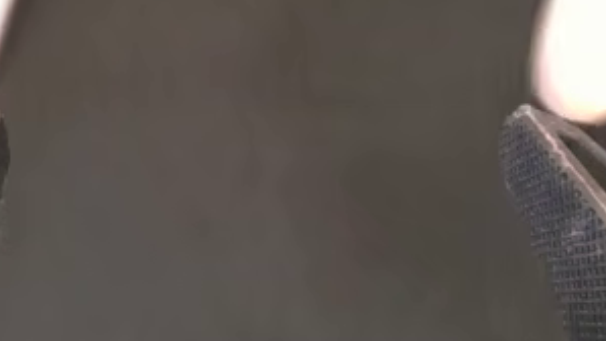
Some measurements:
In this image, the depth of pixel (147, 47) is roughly 47.9 centimeters.
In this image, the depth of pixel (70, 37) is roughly 48.9 centimeters.
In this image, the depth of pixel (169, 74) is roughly 46.6 centimeters.
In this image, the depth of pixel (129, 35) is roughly 48.6 centimeters.
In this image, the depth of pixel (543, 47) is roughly 39.9 centimeters.
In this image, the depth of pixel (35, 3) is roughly 50.9 centimeters.
